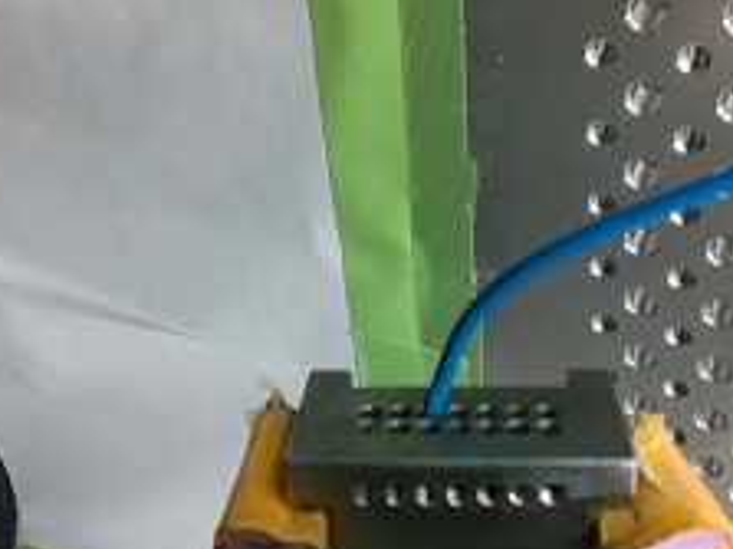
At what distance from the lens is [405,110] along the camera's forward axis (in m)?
0.25

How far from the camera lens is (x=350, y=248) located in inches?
11.51

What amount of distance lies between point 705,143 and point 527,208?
50 mm

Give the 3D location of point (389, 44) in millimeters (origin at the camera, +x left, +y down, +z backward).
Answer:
(-6, -55, -240)

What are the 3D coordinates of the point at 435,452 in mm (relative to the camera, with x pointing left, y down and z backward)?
(-8, 21, -114)

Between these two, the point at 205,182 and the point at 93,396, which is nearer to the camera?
the point at 205,182

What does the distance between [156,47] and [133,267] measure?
100 millimetres

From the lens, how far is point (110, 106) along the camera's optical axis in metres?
0.31

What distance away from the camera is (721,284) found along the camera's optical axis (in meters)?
0.24

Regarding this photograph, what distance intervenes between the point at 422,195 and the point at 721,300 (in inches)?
3.27

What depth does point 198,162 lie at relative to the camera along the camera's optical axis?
0.30m

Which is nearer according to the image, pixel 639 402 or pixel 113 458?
pixel 639 402

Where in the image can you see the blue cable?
(659, 212)

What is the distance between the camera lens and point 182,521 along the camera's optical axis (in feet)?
1.51

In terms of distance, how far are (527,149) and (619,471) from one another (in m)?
0.14

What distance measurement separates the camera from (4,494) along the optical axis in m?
0.51

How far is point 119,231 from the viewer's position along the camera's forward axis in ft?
1.14

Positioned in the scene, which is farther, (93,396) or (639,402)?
(93,396)
